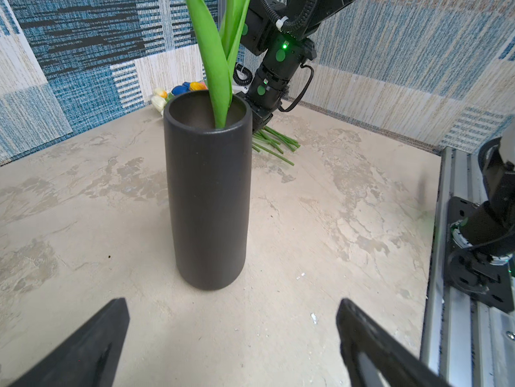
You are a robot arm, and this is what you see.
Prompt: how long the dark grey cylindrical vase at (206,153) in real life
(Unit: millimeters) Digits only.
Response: 212

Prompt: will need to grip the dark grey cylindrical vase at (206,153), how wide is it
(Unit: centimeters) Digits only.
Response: 7.3

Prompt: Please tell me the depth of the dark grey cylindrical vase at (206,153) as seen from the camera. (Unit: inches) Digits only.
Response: 6.1

